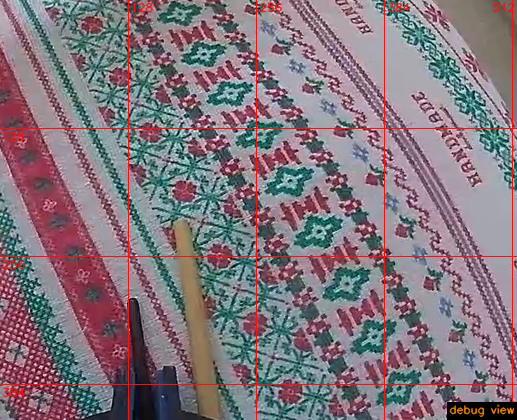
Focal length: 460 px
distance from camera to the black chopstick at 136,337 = 11.9 centimetres
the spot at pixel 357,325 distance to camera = 13.5 centimetres
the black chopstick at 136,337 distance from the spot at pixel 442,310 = 9.7 centimetres
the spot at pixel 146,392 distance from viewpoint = 11.4 centimetres
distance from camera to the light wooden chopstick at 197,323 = 12.4 centimetres
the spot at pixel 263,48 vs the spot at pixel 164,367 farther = the spot at pixel 263,48
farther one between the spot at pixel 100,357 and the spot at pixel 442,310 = the spot at pixel 442,310
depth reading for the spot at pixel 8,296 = 11.5 centimetres
